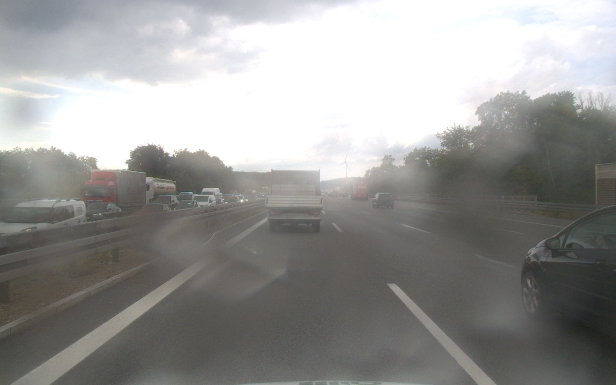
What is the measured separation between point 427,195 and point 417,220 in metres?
48.5

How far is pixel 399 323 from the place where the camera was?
19.9 feet

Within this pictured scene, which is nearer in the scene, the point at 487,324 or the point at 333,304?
the point at 487,324

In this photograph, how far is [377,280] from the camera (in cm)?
900

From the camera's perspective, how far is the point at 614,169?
122 feet

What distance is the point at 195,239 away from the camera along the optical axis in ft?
51.2

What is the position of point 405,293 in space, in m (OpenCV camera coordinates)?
(1.40, 1.51, 7.88)

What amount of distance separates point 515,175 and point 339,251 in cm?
6372

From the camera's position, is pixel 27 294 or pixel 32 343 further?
pixel 27 294

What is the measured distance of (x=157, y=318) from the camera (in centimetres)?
657

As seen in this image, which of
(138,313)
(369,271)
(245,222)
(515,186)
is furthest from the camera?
(515,186)

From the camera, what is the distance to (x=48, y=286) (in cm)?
786

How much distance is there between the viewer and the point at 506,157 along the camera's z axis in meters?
71.5

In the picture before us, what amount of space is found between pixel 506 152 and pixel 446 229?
62555 millimetres

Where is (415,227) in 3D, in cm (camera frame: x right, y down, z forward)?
(453, 163, 2300)

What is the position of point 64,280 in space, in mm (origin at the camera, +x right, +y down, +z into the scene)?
(-4021, 1404, 8380)

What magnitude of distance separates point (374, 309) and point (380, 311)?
0.70ft

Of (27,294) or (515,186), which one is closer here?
(27,294)

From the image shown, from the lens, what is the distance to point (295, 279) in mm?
8934

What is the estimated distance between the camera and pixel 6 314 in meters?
6.14

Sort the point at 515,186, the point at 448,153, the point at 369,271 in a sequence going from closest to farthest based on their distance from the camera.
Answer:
1. the point at 369,271
2. the point at 515,186
3. the point at 448,153

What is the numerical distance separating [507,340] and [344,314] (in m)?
1.96

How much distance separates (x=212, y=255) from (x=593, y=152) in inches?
2900
